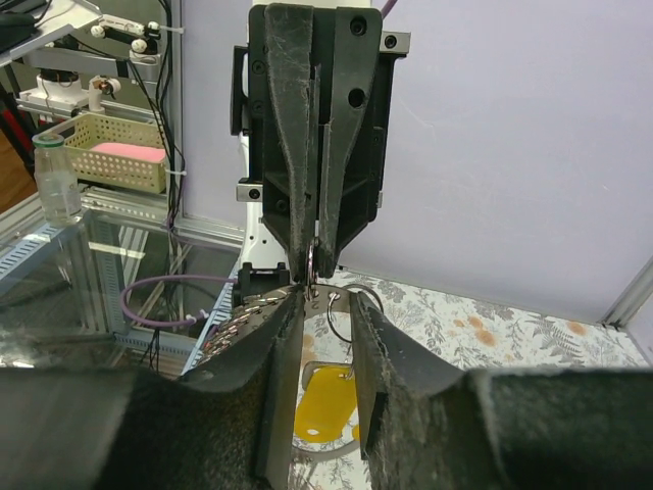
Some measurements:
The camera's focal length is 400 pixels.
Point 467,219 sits 82.2 cm from the camera.
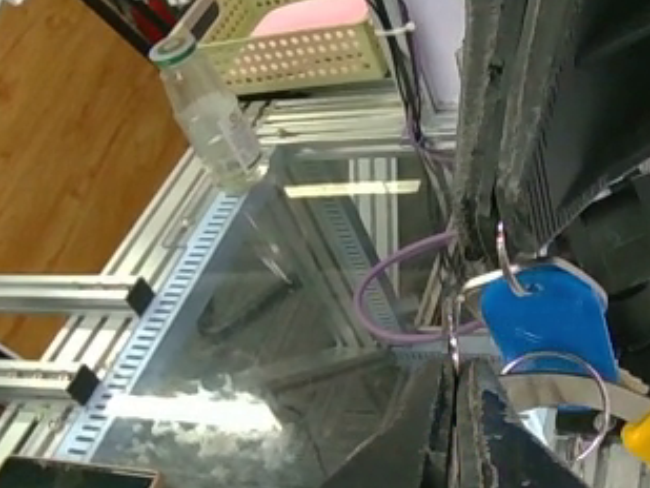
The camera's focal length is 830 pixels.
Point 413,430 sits 10.4 cm from the camera.
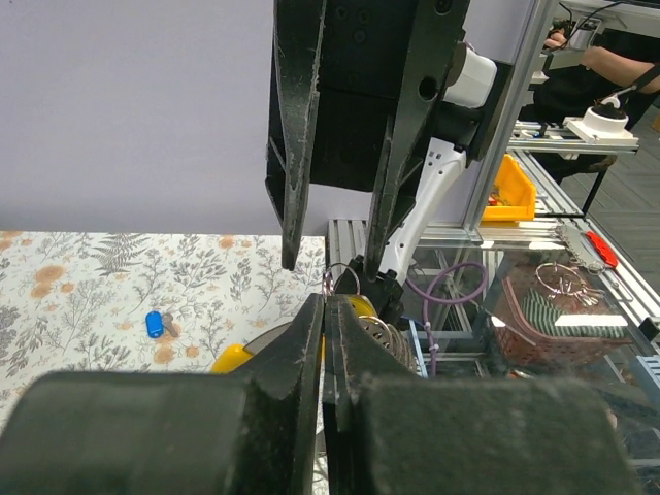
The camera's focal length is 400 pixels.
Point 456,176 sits 52.5 cm from the camera.
